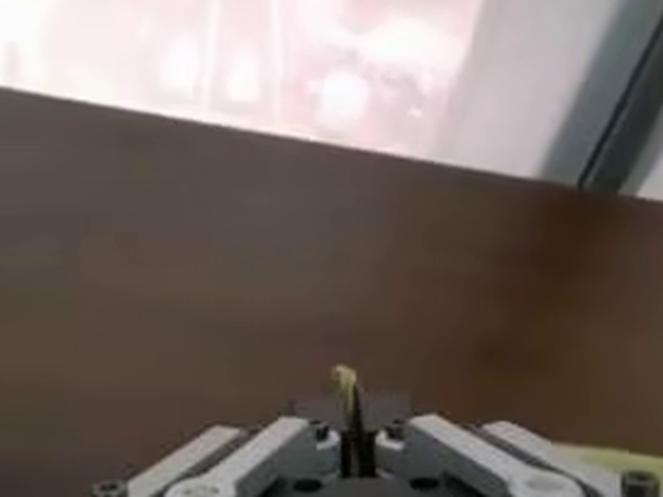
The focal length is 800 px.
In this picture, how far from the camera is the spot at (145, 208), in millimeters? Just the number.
437
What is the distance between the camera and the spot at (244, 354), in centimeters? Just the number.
37.4
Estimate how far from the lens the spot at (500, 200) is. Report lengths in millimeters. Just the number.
541
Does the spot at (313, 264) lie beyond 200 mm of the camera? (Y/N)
Y.
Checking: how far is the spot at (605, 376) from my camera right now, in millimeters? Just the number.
427
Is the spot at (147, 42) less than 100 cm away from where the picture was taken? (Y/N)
Y.
